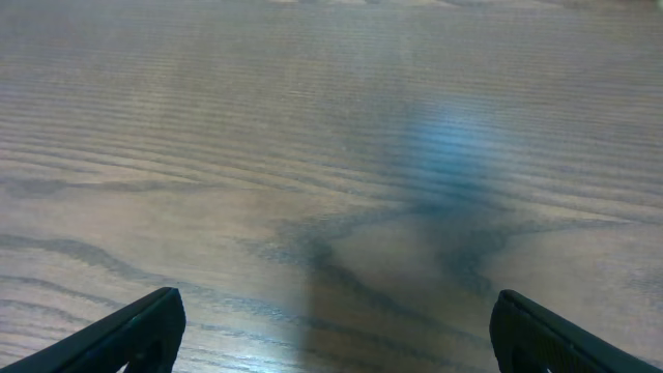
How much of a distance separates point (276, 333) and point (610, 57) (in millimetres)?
299

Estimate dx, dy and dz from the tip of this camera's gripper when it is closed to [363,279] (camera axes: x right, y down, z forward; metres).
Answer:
(0.018, 0.020, 0.101)

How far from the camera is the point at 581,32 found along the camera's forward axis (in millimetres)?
255

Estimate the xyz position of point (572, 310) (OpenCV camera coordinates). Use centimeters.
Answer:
(12.9, 6.7, 18.0)

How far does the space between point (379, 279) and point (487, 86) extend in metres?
0.159

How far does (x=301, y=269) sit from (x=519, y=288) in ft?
0.407

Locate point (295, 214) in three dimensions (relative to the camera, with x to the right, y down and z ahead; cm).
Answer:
(-2.5, 1.8, 21.6)

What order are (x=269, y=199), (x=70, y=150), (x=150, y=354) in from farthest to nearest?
(x=70, y=150) > (x=269, y=199) > (x=150, y=354)

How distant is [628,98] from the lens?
0.228 m

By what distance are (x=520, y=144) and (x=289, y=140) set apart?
156mm

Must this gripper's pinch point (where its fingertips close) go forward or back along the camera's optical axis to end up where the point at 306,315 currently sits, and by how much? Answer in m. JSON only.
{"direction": "forward", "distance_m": 0.096}

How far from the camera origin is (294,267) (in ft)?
0.665

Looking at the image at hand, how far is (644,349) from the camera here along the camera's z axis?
170 mm

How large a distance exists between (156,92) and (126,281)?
0.148m

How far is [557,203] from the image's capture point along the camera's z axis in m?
0.204

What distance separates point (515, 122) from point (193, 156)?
0.226 metres

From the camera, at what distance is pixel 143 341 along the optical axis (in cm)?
7.8

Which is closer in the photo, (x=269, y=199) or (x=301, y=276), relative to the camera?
(x=301, y=276)

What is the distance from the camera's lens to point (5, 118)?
0.892 feet

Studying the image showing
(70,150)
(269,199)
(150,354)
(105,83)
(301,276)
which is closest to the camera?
(150,354)

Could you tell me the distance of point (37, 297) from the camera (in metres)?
0.210

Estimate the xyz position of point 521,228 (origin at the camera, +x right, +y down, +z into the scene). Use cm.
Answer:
(11.2, 2.5, 20.0)

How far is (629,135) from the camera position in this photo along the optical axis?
21.7cm

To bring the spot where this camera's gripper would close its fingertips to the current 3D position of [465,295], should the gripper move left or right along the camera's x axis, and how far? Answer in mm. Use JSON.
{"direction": "right", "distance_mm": 75}

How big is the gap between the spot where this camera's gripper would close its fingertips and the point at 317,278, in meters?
0.106

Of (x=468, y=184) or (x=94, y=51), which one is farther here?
(x=94, y=51)
